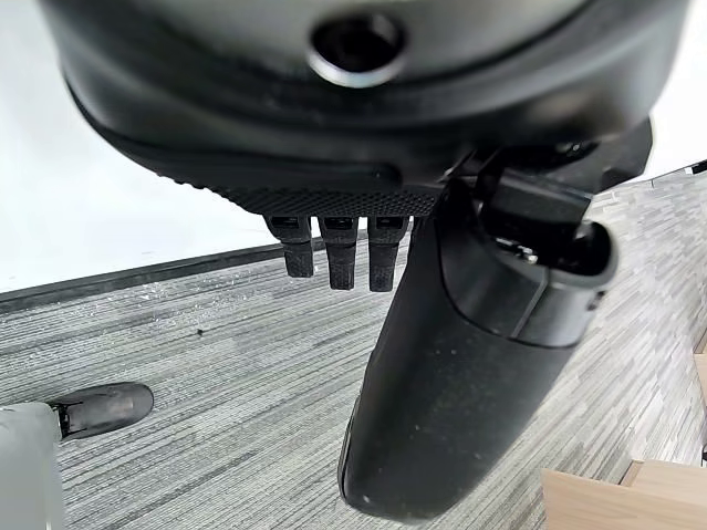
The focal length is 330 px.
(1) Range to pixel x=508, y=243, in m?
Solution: Depth: 0.072m.
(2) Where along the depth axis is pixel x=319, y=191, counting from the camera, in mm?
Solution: About 81mm from the camera.
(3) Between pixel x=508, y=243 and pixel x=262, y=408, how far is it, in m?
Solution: That's roughly 0.621m.
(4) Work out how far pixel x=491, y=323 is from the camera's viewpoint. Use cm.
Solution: Close to 6.8cm.
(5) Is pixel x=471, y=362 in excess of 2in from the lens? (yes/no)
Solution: Yes.
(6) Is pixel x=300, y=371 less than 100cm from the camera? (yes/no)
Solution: Yes.
